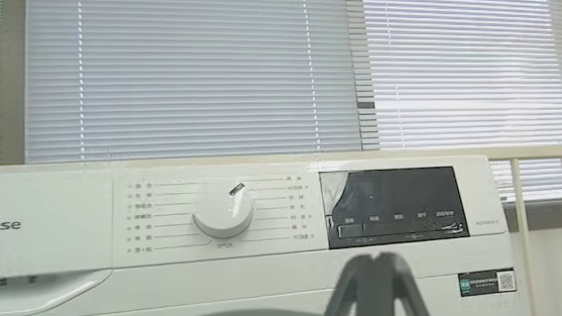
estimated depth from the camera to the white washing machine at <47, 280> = 46 centimetres.
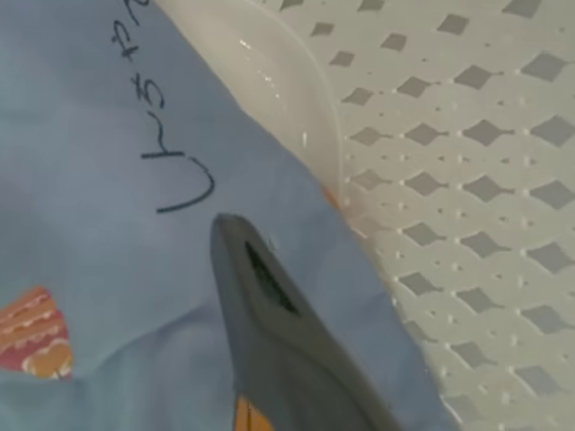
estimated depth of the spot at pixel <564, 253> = 12 centimetres.
